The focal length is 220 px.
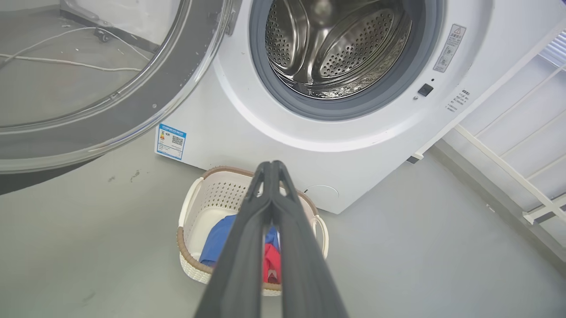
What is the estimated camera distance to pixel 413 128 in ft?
1.582

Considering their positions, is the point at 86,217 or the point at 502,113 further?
the point at 502,113

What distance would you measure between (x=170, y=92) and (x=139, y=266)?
0.379m

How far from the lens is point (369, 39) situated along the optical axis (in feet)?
2.458

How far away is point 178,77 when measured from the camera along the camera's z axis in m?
0.288

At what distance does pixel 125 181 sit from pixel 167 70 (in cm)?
40.1

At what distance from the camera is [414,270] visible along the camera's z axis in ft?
2.439

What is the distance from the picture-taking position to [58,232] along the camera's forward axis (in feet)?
1.377

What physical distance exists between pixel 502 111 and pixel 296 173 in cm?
173.7

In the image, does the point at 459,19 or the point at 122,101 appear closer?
the point at 122,101

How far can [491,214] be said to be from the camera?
4.210 feet

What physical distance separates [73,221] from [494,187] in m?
2.253

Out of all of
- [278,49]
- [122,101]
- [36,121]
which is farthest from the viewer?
[278,49]

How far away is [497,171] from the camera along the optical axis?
1.529m

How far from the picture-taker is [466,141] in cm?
163.3

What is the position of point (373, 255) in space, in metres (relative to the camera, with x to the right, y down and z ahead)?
(0.309, 0.344, 0.716)

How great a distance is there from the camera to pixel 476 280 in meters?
0.829

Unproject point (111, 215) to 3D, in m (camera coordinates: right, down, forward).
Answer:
(-0.383, 0.142, 0.481)

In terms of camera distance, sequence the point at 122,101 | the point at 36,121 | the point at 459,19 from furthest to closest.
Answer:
the point at 459,19 > the point at 122,101 > the point at 36,121

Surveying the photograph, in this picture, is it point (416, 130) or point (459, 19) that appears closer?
point (459, 19)

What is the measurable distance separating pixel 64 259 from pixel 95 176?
0.200m

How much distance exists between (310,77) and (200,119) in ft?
1.619

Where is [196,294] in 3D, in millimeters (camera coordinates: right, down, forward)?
(-177, 297, 448)
